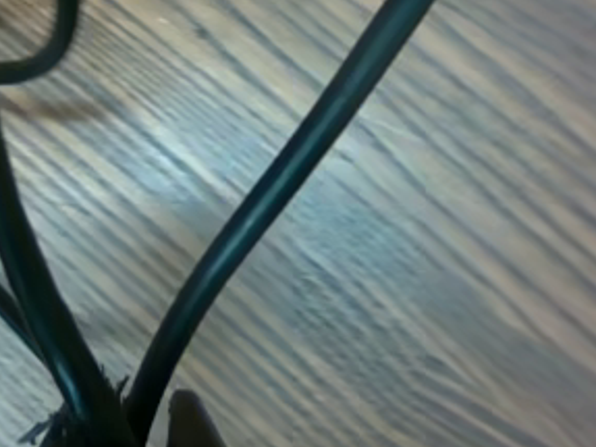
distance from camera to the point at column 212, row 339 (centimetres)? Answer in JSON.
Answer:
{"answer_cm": 16.9}
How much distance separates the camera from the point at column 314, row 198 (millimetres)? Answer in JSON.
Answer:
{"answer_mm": 174}
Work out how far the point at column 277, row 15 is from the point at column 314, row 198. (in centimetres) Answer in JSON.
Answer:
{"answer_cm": 4.8}
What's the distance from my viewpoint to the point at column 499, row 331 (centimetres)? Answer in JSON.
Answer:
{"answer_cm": 18.1}
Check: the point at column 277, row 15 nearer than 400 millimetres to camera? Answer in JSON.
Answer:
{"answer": true}
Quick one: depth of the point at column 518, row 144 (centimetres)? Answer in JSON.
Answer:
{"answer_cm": 18.3}
